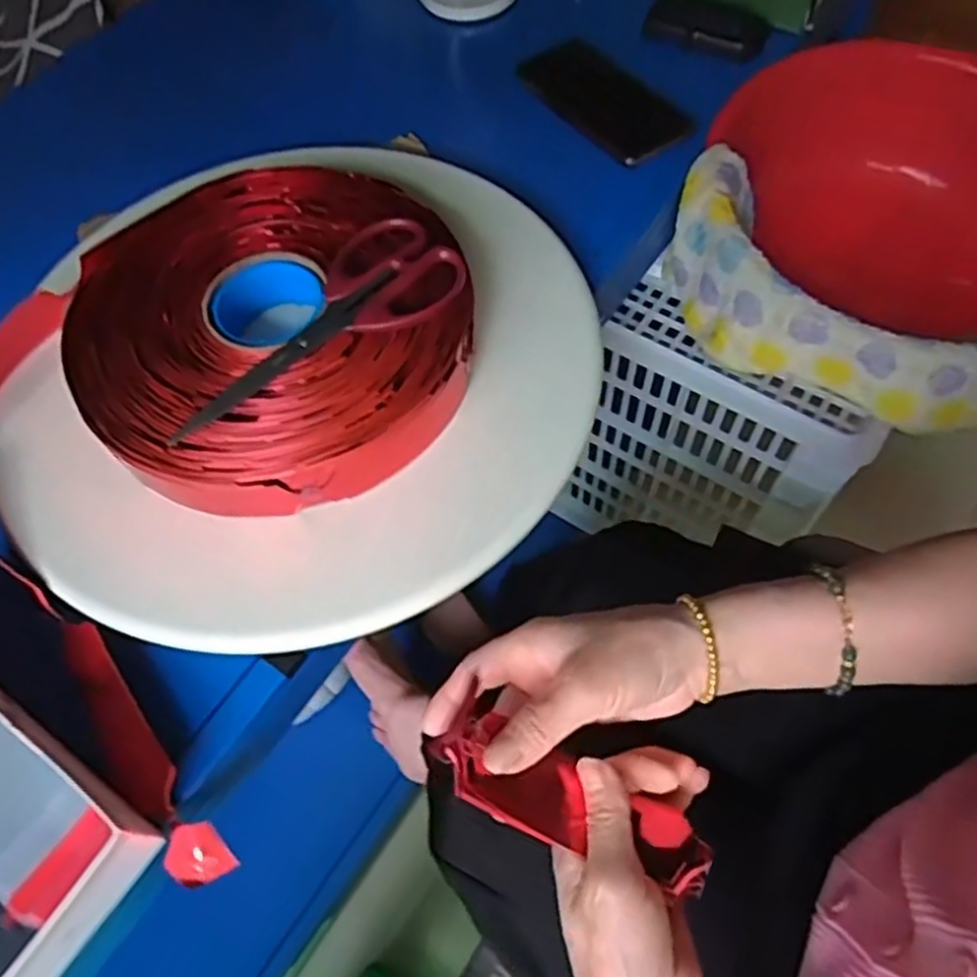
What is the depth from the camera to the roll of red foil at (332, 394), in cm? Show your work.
Edge pixels: (61, 339), (473, 339)
True size parallel to the image plane: about 26.8 cm
Apparent size = 473 - 61 = 412 px
Focal length: about 740 px
Depth = focal length * true size / apparent size = 740 * 26.8 / 412 = 48.1 cm
